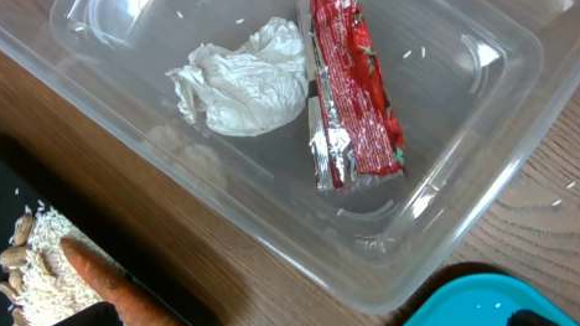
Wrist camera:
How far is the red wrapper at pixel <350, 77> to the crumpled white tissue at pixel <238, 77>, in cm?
6.8 centimetres

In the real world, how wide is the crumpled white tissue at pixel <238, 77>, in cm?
5.4 centimetres

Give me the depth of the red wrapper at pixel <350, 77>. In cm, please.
23.8 centimetres

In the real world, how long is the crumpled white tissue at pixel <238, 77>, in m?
0.086 metres

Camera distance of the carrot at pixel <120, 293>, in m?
0.298 metres

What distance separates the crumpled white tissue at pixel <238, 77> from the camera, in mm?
247 millimetres

